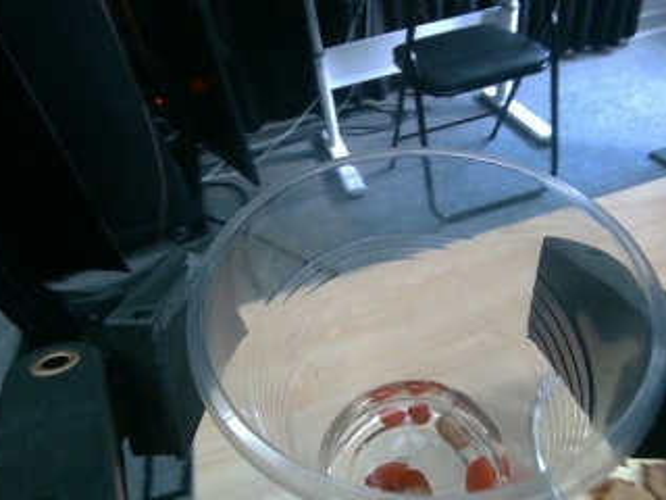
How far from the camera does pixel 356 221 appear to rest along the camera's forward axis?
12.7 centimetres

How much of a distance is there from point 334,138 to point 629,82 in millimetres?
1301

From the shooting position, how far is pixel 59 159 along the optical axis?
106.2 centimetres

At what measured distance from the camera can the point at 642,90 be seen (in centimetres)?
182.0

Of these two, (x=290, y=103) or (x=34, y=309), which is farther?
(x=290, y=103)

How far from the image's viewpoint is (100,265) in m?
1.25

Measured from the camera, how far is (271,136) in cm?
203.5

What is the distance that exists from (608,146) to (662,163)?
0.18 metres

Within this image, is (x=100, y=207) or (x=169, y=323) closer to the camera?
(x=169, y=323)

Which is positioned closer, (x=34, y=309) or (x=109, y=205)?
(x=34, y=309)

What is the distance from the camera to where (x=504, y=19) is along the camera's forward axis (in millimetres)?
1667

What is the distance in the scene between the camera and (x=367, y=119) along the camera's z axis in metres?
1.99

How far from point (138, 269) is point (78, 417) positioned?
149.9 centimetres

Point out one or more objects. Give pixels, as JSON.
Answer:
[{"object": "cup", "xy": [423, 344]}]

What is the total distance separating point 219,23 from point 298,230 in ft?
6.34

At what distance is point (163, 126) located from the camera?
1682mm

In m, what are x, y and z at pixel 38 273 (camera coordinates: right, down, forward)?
(-0.792, 0.065, 1.226)

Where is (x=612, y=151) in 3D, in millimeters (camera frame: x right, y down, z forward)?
(978, -346, 1548)
